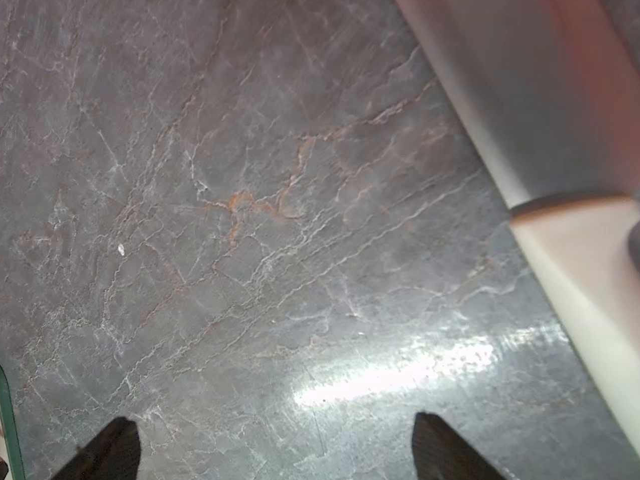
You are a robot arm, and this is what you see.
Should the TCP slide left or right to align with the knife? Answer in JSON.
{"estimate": "right"}
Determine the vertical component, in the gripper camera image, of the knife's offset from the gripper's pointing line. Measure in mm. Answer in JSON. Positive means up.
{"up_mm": 70}
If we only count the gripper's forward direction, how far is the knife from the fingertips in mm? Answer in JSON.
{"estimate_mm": 62}
